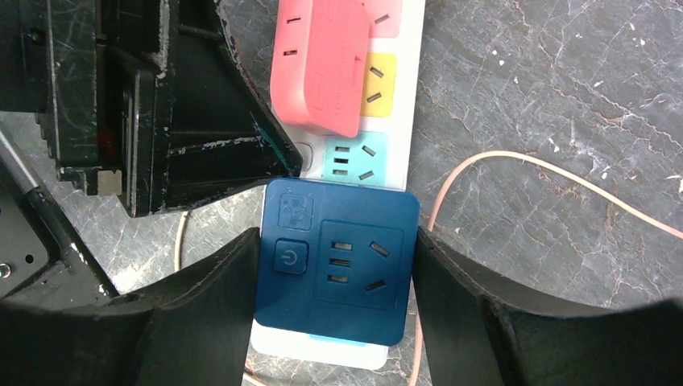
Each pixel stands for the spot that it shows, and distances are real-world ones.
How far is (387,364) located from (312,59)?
7.37 inches

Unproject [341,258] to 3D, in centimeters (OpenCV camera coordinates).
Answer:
(0.1, 2.4, 13.1)

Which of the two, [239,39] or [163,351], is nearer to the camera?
[163,351]

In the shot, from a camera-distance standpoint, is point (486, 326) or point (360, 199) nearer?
point (486, 326)

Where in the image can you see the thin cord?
[524, 157]

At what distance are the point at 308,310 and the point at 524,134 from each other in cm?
16.4

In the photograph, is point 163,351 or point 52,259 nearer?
point 163,351

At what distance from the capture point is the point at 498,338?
67mm

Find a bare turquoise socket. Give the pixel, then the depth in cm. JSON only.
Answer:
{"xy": [355, 161], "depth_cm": 18.7}

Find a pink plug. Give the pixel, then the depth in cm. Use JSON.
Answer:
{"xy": [318, 65], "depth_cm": 13.9}

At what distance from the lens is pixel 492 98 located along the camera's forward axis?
20.8cm

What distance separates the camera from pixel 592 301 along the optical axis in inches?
8.12

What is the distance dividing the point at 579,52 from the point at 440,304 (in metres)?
0.187

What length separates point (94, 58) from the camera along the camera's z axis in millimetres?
99

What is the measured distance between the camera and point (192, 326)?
7.8 cm

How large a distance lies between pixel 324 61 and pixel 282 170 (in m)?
0.055

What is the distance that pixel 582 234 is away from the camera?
20.5 centimetres

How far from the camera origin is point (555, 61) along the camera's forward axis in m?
0.203

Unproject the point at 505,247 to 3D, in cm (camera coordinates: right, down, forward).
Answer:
(10.1, 3.2, 21.0)

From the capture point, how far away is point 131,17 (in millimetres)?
106
